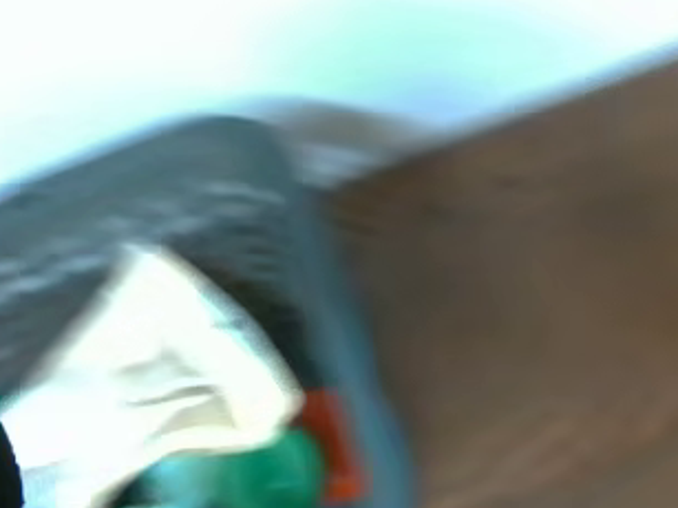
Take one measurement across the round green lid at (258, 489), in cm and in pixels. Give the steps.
Actual size ≈ 7.4 cm
Opposite edges: (215, 506), (324, 464)
Size in pixels = √((324 - 215)² + (506 - 464)²) = 117 px
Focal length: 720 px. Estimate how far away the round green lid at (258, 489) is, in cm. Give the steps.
Distance from the camera = focal length · actual size / size in pixels = 720 · 7.4 / 117 = 45.5 cm
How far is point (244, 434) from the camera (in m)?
0.456
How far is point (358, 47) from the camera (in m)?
0.622
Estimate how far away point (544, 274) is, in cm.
65.8
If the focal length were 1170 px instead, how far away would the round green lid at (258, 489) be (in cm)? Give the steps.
Distance from the camera = focal length · actual size / size in pixels = 1170 · 7.4 / 117 = 74.0 cm
